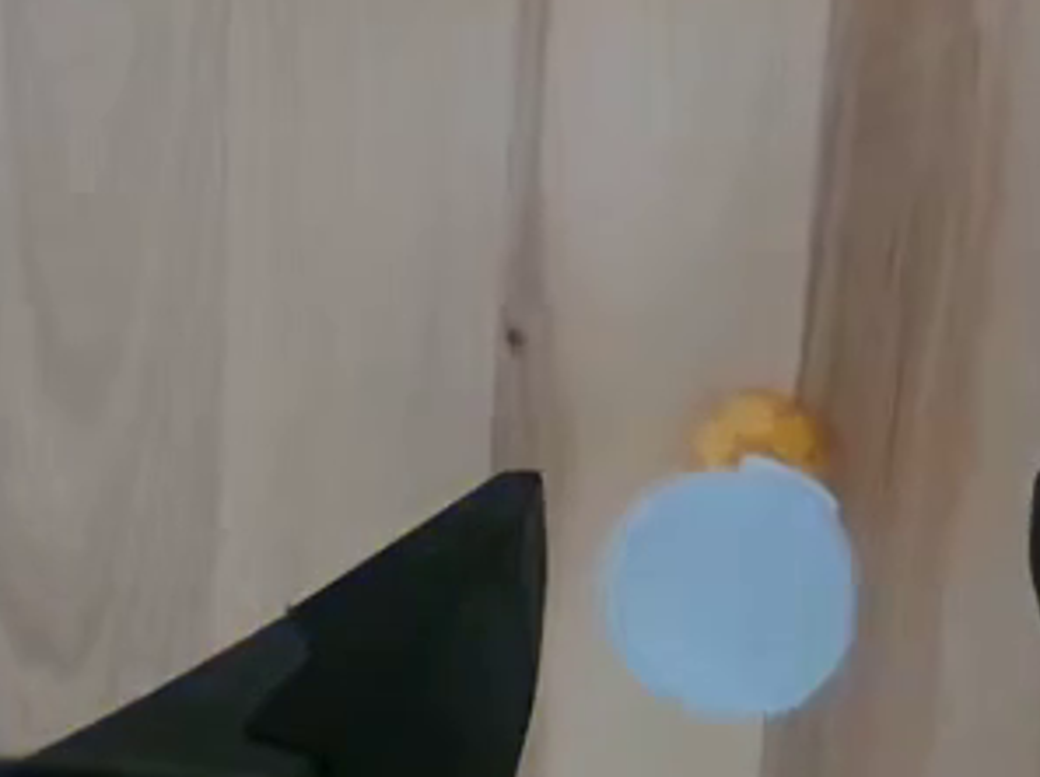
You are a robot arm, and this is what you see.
<question>gripper aperture needed for the white cap at [726, 561]?</question>
<answer>2.6cm.</answer>
